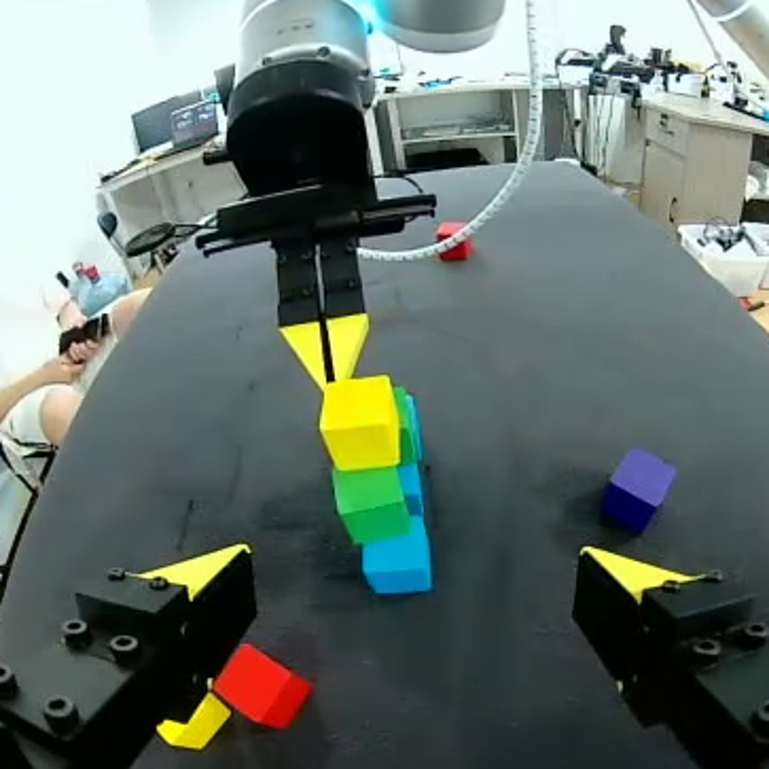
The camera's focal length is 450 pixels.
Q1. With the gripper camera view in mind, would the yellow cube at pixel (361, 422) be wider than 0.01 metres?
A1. yes

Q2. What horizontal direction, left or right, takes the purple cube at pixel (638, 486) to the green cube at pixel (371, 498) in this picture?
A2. left

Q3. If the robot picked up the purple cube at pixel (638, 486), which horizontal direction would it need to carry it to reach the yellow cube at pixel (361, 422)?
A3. left

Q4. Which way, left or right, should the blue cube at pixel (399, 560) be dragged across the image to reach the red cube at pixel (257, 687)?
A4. left

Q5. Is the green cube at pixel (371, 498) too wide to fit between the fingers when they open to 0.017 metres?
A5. yes

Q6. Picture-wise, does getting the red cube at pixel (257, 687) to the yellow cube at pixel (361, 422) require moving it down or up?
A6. up

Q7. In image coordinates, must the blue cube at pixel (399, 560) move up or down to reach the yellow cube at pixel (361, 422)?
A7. up

